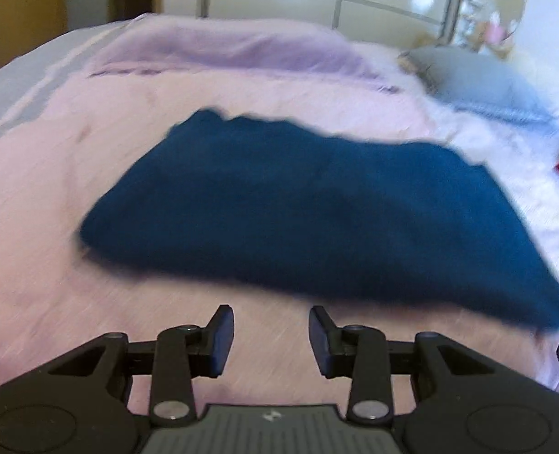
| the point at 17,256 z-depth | 225 mm |
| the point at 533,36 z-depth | 1180 mm |
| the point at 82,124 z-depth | 437 mm |
